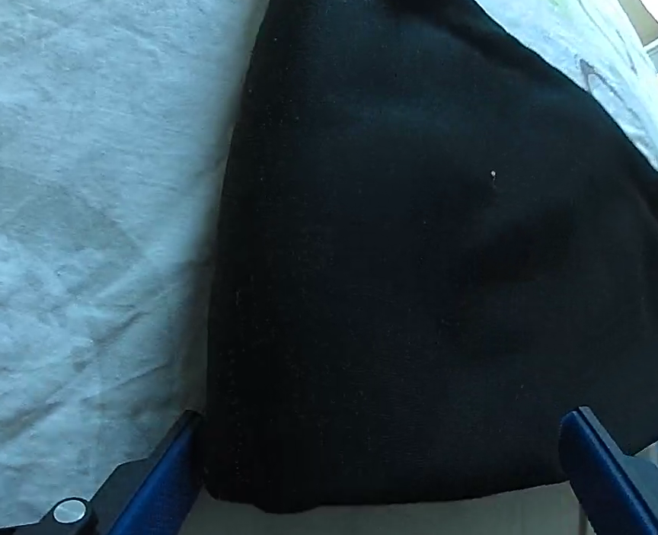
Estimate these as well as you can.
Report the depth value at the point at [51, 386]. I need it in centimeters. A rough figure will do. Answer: The point at [51, 386] sits about 10 cm away.
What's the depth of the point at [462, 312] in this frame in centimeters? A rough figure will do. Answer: I'd estimate 12 cm.
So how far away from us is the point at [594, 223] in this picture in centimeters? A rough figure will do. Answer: Approximately 18 cm.
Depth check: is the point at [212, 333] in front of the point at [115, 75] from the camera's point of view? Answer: yes
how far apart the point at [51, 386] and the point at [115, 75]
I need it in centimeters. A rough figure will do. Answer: Somewhere around 10 cm.
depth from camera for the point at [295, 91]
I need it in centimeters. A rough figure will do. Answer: 12 cm from the camera.
